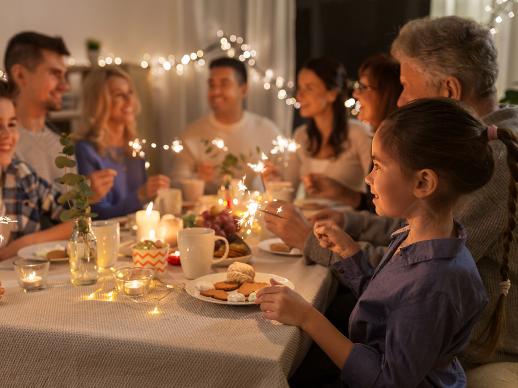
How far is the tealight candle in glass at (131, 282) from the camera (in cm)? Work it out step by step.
Opposite edges: (114, 275), (153, 275)
Actual size ≈ 9.8 cm
Apparent size = 153 - 114 = 39 px
Focal length ≈ 500 px
Depth = focal length * actual size / apparent size = 500 * 9.8 / 39 = 125.6 cm
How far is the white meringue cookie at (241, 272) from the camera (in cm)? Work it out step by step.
Opposite edges: (226, 272), (255, 272)
Actual size ≈ 7.3 cm
Apparent size = 255 - 226 = 29 px
Depth = focal length * actual size / apparent size = 500 * 7.3 / 29 = 125.9 cm
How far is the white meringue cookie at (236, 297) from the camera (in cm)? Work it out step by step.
Opposite edges: (227, 298), (245, 298)
Actual size ≈ 4.2 cm
Apparent size = 245 - 227 = 18 px
Depth = focal length * actual size / apparent size = 500 * 4.2 / 18 = 116.7 cm
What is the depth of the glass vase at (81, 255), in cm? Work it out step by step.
Opposite edges: (79, 216), (84, 285)
Actual size ≈ 18.9 cm
Apparent size = sqrt((84 - 79)^2 + (285 - 216)^2) = 69 px
Depth = focal length * actual size / apparent size = 500 * 18.9 / 69 = 137.0 cm
